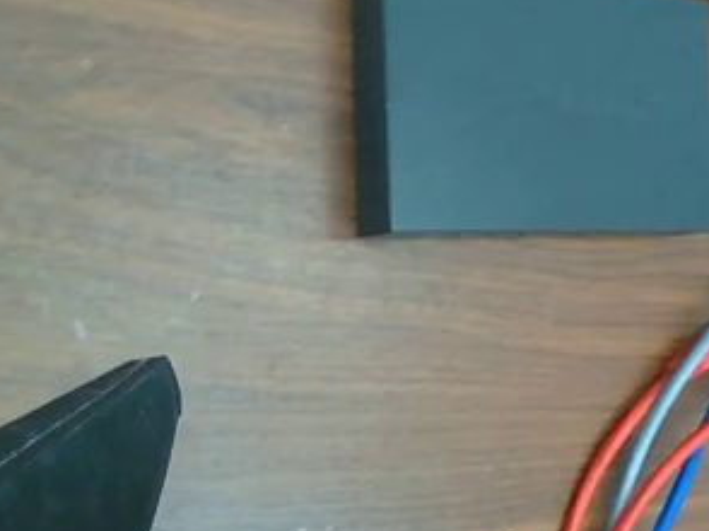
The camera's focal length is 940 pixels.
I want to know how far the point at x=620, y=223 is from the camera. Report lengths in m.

About 0.356 metres.

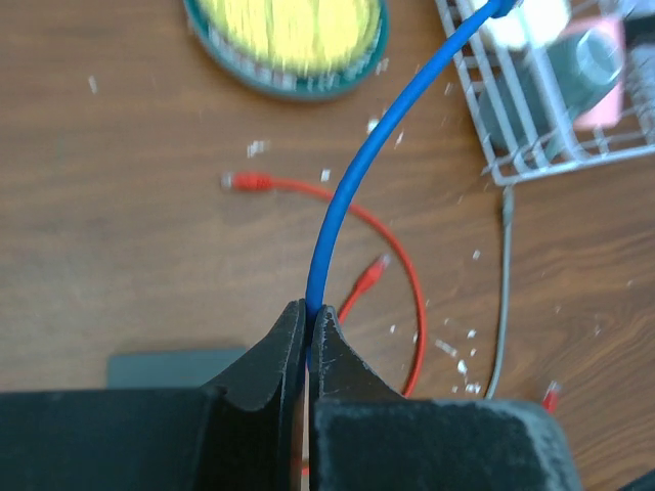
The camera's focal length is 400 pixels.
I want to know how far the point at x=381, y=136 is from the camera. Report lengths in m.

About 0.143 metres.

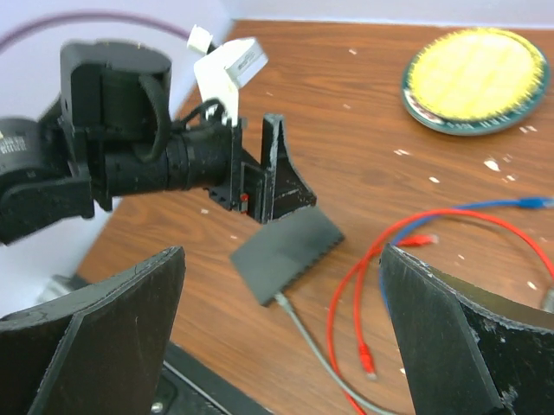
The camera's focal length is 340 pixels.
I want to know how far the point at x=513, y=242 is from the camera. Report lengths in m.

About 0.433 metres.

